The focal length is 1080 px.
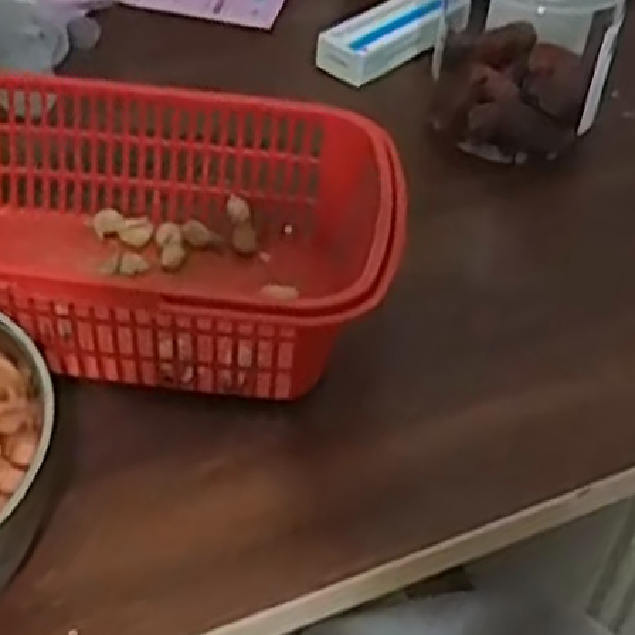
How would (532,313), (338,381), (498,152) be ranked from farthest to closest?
(498,152) → (532,313) → (338,381)

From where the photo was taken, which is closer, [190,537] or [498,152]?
[190,537]

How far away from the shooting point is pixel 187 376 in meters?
0.398

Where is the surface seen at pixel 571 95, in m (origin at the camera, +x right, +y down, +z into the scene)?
(0.124, -0.108, 0.530)

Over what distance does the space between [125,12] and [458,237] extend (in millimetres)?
253

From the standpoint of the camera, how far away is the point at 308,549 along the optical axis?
36.3 centimetres

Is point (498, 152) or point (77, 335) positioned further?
point (498, 152)

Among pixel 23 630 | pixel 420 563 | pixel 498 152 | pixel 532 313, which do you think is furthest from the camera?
pixel 498 152

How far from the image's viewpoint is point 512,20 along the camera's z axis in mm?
555

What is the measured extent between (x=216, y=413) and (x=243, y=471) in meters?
0.032

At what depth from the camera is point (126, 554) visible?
14.03 inches

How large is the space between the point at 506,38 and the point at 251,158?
17.8cm

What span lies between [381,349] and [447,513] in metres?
0.083

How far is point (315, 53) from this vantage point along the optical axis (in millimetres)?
592

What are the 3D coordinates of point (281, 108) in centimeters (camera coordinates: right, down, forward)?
(-1.5, -8.6, 44.6)

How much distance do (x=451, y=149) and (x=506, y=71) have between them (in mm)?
52

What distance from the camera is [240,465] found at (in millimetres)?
389

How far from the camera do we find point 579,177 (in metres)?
0.539

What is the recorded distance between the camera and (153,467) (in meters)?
0.387

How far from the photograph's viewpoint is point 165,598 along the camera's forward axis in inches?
13.44

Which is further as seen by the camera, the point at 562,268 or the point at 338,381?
the point at 562,268

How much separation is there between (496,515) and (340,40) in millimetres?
299

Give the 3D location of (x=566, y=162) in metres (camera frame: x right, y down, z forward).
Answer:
(0.124, -0.077, 0.542)
